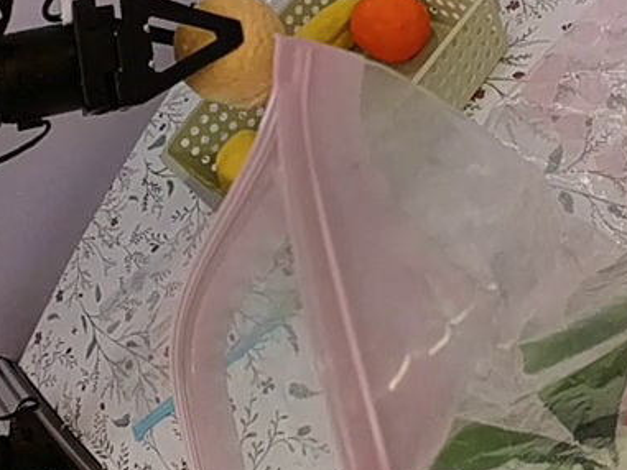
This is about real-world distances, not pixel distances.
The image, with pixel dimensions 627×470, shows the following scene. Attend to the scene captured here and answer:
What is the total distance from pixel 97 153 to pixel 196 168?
273mm

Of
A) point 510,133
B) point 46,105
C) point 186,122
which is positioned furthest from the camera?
point 186,122

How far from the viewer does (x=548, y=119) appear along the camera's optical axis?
0.422 meters

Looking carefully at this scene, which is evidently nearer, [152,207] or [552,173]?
[552,173]

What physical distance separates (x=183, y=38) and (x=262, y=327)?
0.253 m

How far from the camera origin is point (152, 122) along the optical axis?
729mm

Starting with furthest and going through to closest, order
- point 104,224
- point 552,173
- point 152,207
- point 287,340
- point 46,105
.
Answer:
point 104,224
point 152,207
point 287,340
point 552,173
point 46,105

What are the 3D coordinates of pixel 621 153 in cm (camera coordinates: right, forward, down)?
(23.3, 37.8, -6.0)

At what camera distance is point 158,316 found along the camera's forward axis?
1.835ft

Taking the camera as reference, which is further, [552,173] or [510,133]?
[510,133]

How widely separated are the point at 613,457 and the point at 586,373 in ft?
0.181

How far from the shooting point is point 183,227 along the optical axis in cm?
59.8

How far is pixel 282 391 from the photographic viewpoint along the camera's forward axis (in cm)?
44.8

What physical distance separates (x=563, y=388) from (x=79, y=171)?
0.657 m

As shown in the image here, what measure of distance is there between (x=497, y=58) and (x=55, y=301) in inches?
23.44

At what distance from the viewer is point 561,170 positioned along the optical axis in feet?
1.310

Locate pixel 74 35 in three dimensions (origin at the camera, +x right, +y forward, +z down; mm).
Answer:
(-140, 291, -113)

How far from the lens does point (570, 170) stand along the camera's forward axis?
39.6cm

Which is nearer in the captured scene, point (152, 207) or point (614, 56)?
point (614, 56)

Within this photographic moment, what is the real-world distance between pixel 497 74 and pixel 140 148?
463 mm

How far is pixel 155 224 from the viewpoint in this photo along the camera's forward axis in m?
0.626

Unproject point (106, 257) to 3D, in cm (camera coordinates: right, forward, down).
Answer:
(-25.2, 65.3, 2.9)

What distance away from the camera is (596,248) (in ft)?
1.169
